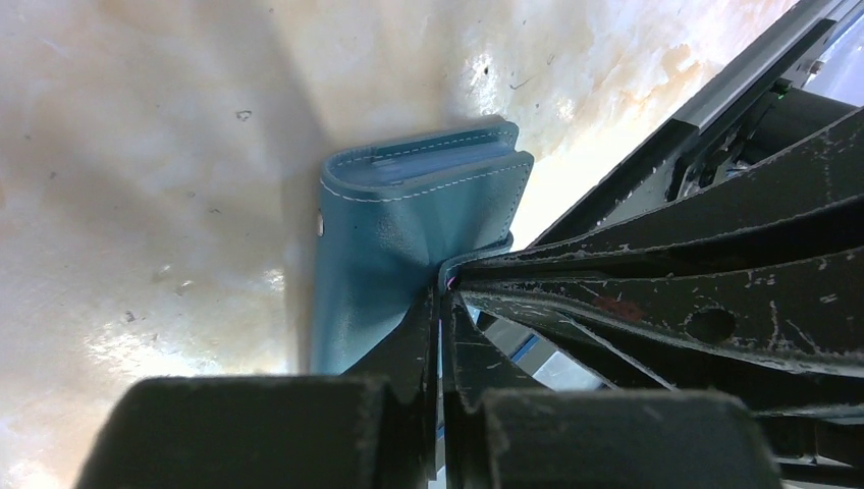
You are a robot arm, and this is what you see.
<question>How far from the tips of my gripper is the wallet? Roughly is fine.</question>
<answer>Around 2in</answer>
